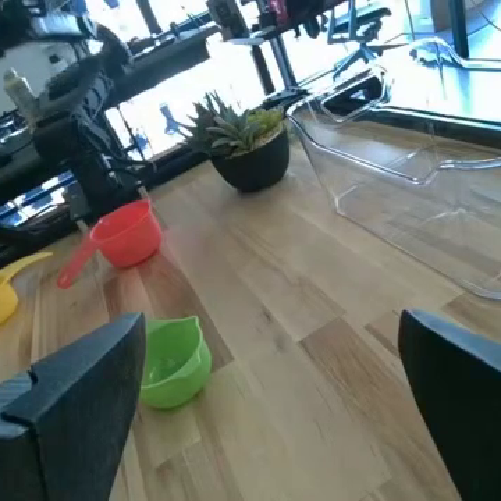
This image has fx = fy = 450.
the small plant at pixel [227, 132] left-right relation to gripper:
left
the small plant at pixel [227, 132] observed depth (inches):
20.7
